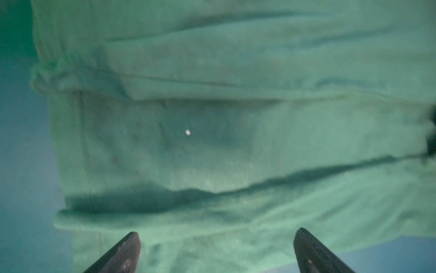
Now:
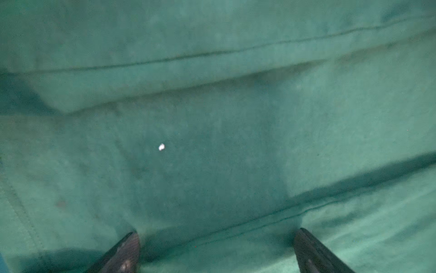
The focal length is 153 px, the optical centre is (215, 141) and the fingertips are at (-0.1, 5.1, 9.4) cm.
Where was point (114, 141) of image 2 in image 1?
[158, 123]
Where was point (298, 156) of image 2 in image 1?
[268, 153]
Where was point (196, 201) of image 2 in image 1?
[201, 172]
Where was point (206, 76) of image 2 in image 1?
[223, 96]
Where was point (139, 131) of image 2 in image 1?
[175, 120]
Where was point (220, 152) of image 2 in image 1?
[222, 142]
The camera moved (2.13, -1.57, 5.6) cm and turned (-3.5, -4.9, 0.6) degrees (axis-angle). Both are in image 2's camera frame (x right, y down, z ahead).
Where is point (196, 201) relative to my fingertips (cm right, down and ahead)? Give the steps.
Match in image 1: (201, 172)
Lens distortion: small
Corrected for the turn = (201, 172) rotated by (3.5, 4.9, -0.6) degrees = (214, 162)
Parallax in y = 162 − 201 = -39 px
Pixels from centre = 162 − 141 = 21 px
Depth = (focal length × move down − pixels from centre × move ahead) ÷ parallax = (153 × (-1.57) − 21 × 5.6) ÷ (-39) = (-240.21 − 117.6) ÷ (-39) = -357.81 ÷ (-39) = 9.2 cm
Right of the camera ≈ -1.1 cm
Down from the camera ≈ 3.4 cm
Offset = (right, down, depth) − fingertips = (-1.1, 3.4, 9.2) − (-0.1, 5.1, 9.4) = (-1.0, -1.7, -0.2) cm
Would the fingertips close on that exact spot? maybe
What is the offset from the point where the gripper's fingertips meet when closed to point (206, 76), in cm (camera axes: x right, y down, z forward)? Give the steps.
Match in image 1: (223, 96)
Lens distortion: small
Corrected for the turn = (223, 96) rotated by (3.5, 4.9, -0.6) degrees = (236, 85)
Parallax in x = 236 − 206 = 30 px
Pixels from centre = 236 − 215 = 21 px
Depth = (focal length × move right − pixels from centre × move ahead) ÷ parallax = (153 × 2.13 − 21 × 5.6) ÷ 30 = (325.89 − 117.6) ÷ 30 = 208.29 ÷ 30 = 6.9 cm
Right of the camera = (x − centre x) × depth ÷ focal length = (206 − 215) × 6.9 ÷ 153 = -0.4 cm
Down from the camera = (y − centre y) × depth ÷ focal length = (76 − 141) × 6.9 ÷ 153 = -2.9 cm
Offset = (right, down, depth) − fingertips = (-0.4, -2.9, 6.9) − (-0.1, 5.1, 9.4) = (-0.3, -8.0, -2.5) cm
Would the fingertips close on that exact spot? no
